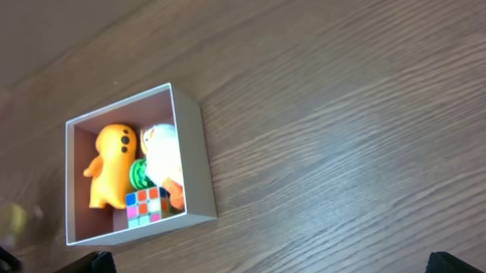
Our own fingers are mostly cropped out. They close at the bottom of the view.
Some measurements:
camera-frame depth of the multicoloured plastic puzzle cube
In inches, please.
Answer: about 18.3 in
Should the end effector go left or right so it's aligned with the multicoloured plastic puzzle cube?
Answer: left
